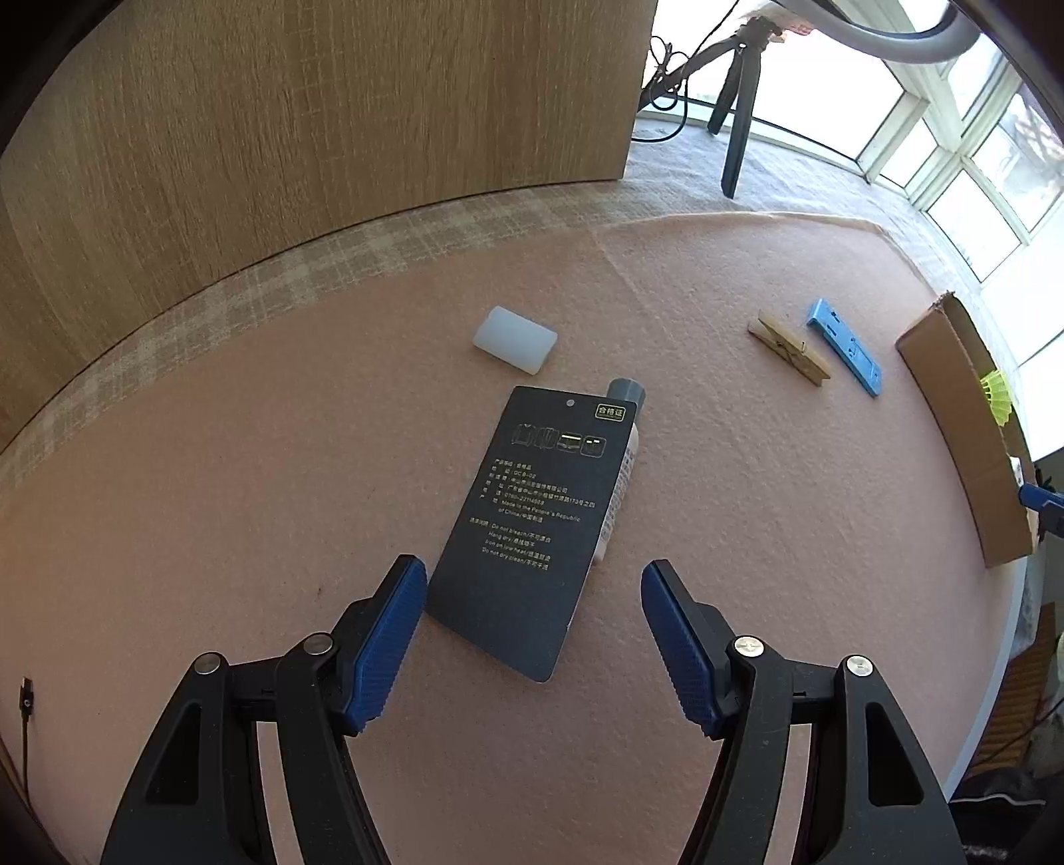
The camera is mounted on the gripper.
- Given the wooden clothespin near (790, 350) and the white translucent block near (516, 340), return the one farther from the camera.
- The wooden clothespin, it's more distant.
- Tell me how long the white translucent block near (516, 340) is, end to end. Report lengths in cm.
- Maybe 3.0 centimetres.
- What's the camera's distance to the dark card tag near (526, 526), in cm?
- 13.0 centimetres, roughly.
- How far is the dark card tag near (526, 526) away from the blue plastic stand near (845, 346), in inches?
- Estimated: 10.0 inches.
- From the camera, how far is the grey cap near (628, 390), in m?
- Maybe 0.154 metres.
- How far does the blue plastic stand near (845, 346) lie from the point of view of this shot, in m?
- Its depth is about 0.216 metres.
